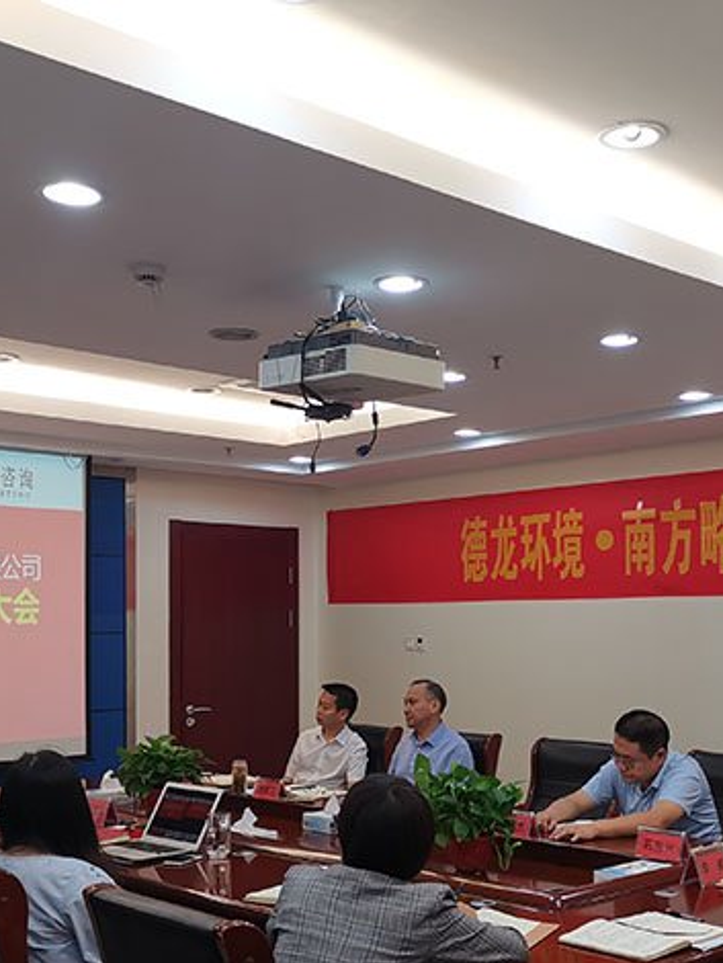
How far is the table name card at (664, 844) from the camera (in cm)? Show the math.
Endpoints: (635, 841), (686, 848)
True span ≈ 18.4 cm
Span in the image = √((686 − 635)² + (848 − 841)²) = 51 px
Focal length ≈ 1280 px
Depth = focal length × true span / span in the image = 1280 × 18.4 / 51 = 461.8 cm
